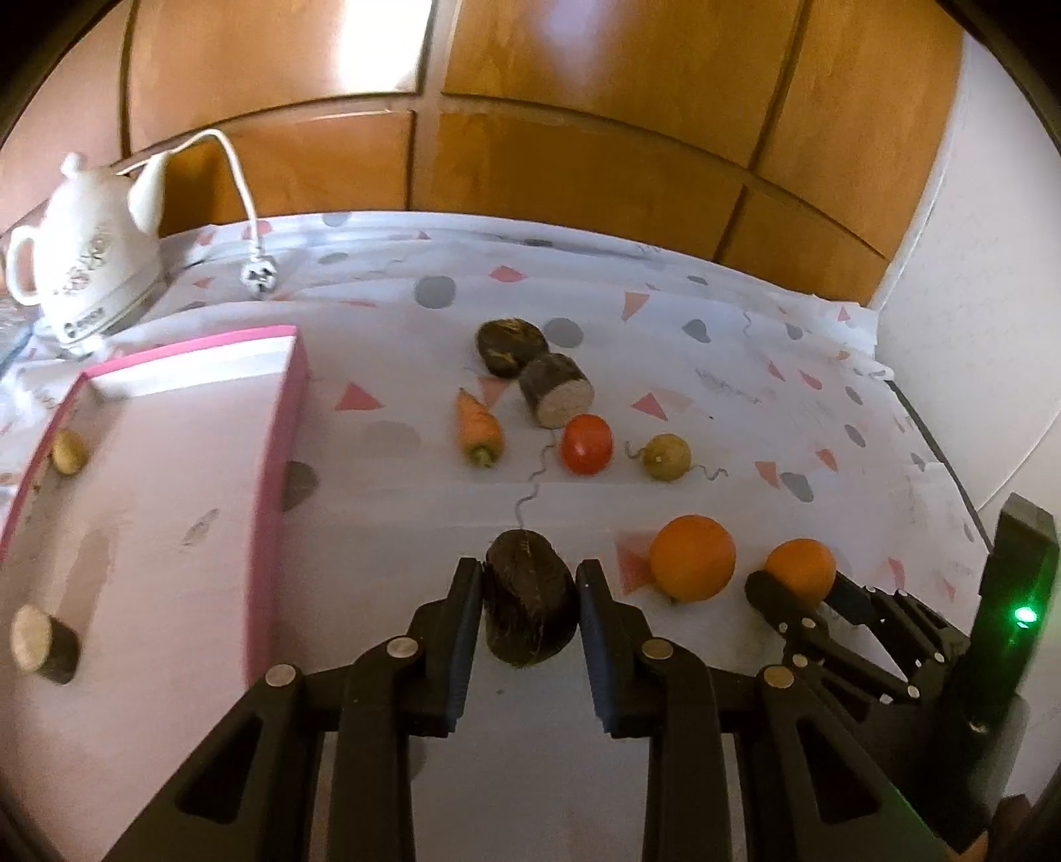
When the yellowish round fruit near 667,457 is moved to the pink tray near 190,475, does it go right or left in the photo?
A) right
B) left
B)
When the pink tray near 190,475 is moved to the tomato near 585,443, does it go right or left in the photo?
A) left
B) right
B)
Which way must the pink tray near 190,475 move to reach the carrot, left or right?
A) left
B) right
B)
Is the carrot too wide to fit between gripper fingers opened all the way to 0.05 meters?
A) No
B) Yes
A)
Is the tomato near 585,443 too wide to fit between the fingers when they open to 0.06 meters?
A) No
B) Yes
A)
